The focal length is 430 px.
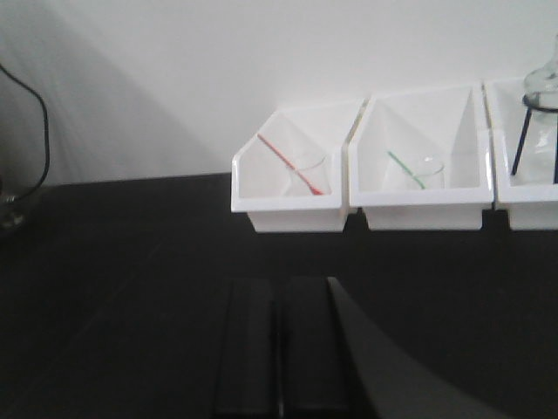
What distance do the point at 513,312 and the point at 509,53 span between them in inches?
13.63

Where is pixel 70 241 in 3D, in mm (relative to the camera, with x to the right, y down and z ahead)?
(-348, 75, 720)

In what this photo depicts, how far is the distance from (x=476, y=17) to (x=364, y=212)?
284 mm

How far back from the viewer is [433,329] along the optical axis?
384 mm

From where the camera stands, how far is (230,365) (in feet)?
0.265

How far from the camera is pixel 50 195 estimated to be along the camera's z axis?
933 mm

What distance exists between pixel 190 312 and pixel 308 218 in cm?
18.2

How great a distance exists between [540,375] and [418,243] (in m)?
0.185

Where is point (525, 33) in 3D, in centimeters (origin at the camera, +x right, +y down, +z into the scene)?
(30.5, -20.3, 53.8)

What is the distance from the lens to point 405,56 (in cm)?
59.7

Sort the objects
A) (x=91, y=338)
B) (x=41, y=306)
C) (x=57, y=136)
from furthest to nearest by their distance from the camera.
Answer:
(x=57, y=136) → (x=41, y=306) → (x=91, y=338)

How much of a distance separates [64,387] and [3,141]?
629 mm

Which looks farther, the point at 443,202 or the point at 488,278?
the point at 443,202

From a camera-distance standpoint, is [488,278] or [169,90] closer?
[488,278]

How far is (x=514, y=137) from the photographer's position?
52.6cm

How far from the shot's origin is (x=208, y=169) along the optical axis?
32.17 inches

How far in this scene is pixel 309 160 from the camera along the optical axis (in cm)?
60.9

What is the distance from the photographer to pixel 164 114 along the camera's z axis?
2.570ft

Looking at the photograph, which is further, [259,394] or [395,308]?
[395,308]

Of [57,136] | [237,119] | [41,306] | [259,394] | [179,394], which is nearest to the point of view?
[259,394]

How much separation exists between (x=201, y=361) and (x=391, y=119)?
1.394 ft

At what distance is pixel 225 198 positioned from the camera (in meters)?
0.713

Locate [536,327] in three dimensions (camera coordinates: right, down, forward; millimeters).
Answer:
(213, 109, 360)
